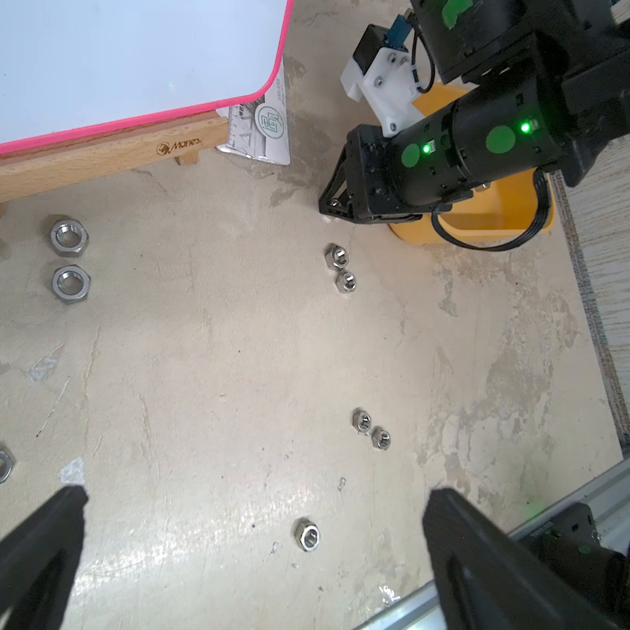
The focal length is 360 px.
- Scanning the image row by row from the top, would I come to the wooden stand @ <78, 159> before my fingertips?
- Yes.
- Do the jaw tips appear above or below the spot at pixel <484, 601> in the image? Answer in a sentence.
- In the image, the jaw tips are above the spot at pixel <484, 601>.
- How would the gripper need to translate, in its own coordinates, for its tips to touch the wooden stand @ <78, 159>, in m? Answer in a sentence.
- Shift 0.114 m to the left, 0.064 m up and 0.170 m forward.
